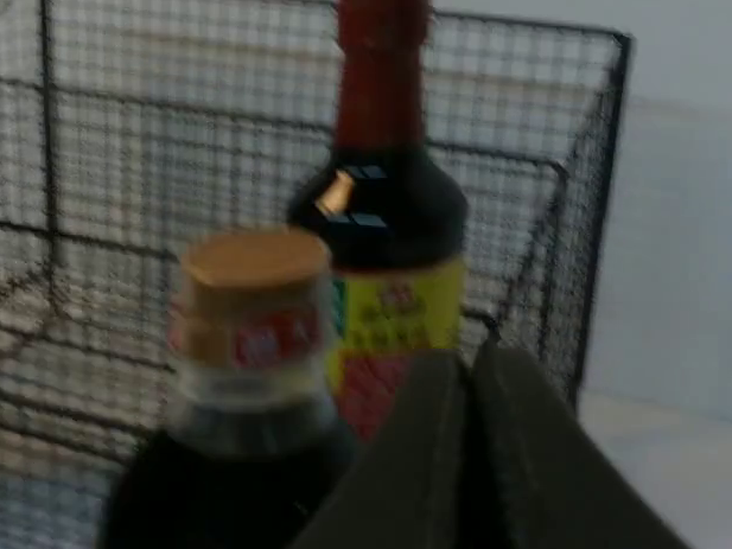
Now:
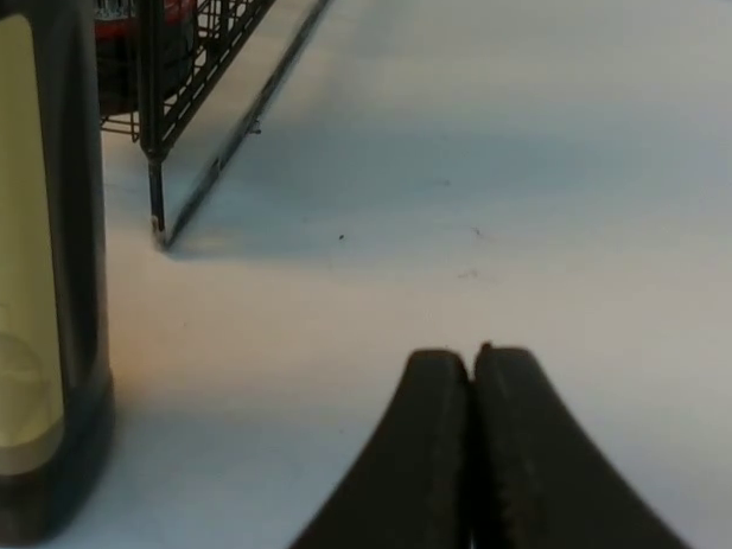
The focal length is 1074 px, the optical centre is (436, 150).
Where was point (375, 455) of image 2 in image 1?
on the gripper
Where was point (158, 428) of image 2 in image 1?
out of view
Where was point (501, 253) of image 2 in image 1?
out of view
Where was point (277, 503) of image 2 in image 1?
out of view
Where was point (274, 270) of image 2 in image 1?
out of view
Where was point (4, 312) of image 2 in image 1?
out of view
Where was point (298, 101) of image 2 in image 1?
out of view
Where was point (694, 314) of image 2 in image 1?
out of view
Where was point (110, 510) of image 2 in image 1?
out of view
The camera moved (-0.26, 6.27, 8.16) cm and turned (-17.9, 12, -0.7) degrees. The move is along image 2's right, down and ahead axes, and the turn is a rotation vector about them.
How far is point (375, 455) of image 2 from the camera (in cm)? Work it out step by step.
Match in image 1: it moves with the camera, so can't triangulate
Estimated depth ≈ 9.1 cm
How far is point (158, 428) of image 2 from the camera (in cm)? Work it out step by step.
Match in image 1: out of view, so can't triangulate
Estimated depth ≈ 30.3 cm
